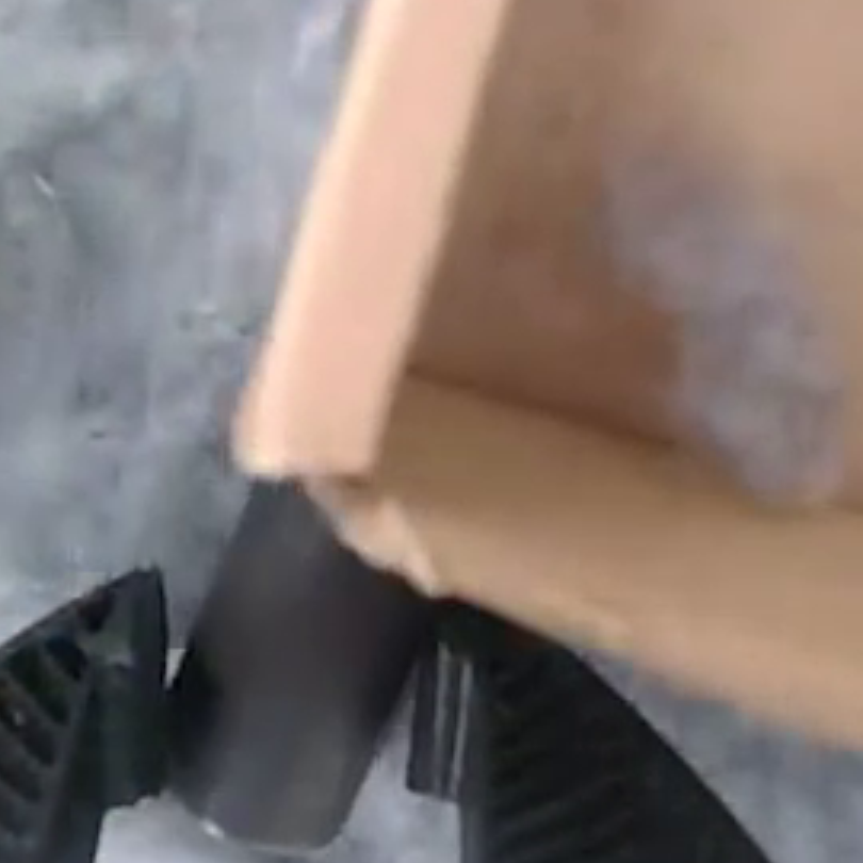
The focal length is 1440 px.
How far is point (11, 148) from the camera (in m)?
0.13
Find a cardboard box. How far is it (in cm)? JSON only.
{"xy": [401, 202], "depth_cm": 7.3}
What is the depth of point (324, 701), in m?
0.12
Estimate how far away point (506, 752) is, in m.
0.11
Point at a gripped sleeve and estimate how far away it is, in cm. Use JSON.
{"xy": [292, 714], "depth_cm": 12.0}
